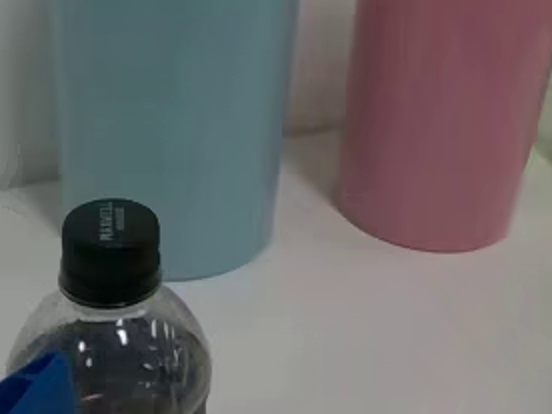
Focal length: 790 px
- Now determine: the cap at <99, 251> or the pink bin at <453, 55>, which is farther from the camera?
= pink bin
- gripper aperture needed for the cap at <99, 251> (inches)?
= 1.1
